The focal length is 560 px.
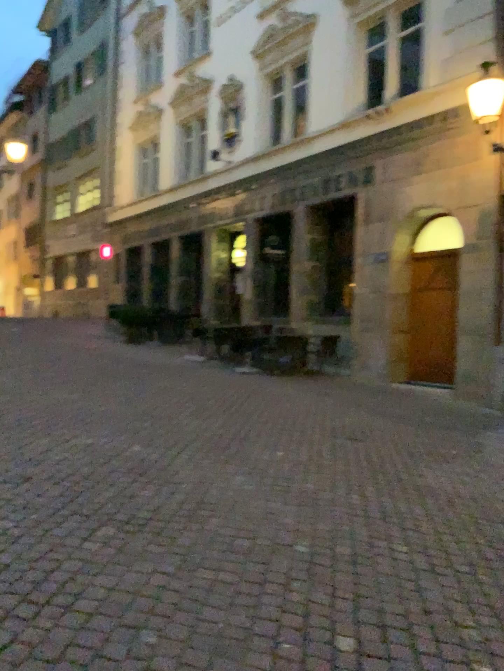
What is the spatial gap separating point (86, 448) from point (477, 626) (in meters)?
3.11

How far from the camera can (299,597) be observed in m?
2.60

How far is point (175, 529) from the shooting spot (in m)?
3.18

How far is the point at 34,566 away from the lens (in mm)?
2629

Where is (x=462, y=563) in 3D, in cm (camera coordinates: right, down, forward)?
(117, 131, 312)

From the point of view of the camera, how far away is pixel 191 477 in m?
4.12

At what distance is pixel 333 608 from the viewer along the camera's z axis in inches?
100

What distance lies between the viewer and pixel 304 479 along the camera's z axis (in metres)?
4.33

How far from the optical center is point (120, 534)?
3.04 metres

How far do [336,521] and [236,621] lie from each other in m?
1.33

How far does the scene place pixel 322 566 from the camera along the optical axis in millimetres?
2932

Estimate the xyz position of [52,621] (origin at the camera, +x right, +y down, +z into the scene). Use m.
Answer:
(-0.79, 1.17, 2.24)

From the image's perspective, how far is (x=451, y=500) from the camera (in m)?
4.16

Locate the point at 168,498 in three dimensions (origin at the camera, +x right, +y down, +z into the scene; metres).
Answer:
(-0.54, 1.10, 3.65)

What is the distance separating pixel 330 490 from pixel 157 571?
1.79 metres
